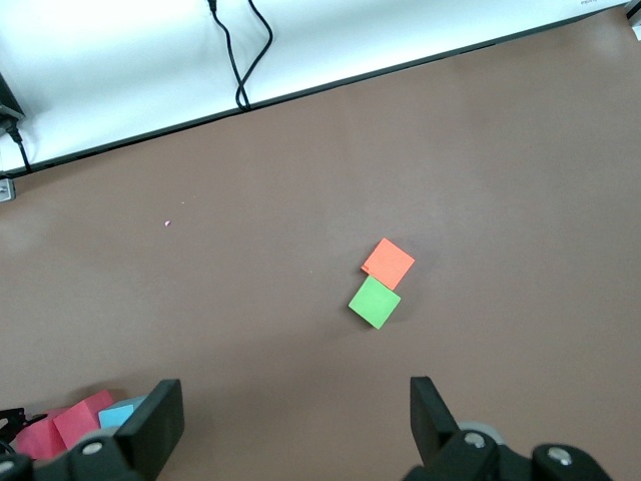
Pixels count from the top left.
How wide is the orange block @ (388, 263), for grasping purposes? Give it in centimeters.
~5.8 cm
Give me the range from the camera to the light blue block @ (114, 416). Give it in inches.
~23.0 in
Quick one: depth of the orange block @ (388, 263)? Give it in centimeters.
~59.4 cm
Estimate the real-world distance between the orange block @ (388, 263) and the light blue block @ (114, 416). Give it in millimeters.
~477 mm
